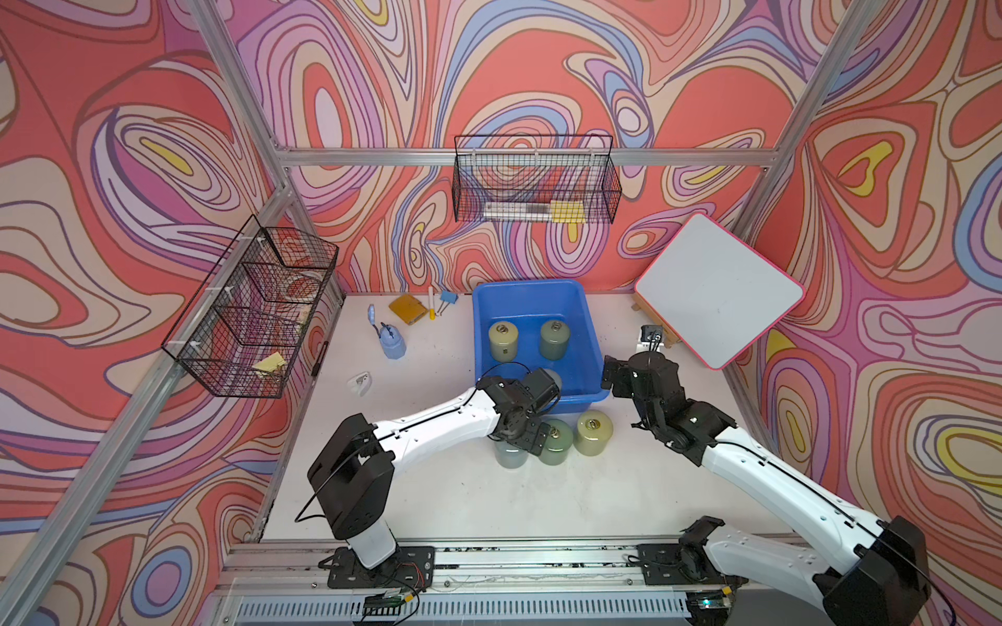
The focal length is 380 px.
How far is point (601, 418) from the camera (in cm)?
86.6
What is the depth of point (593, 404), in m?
0.95
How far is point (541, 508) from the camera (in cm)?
83.2
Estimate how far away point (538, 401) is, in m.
0.66
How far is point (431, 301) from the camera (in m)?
1.19
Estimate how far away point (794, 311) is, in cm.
87.2
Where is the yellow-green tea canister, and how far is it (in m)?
(594, 427), 0.836 m
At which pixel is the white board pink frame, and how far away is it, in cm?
(717, 295), 114.3 cm
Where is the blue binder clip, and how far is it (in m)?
(447, 297), 1.207 m
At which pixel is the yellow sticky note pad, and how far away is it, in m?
(409, 310), 1.173 m
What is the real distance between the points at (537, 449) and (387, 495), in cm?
34.9
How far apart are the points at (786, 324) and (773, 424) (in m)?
0.26
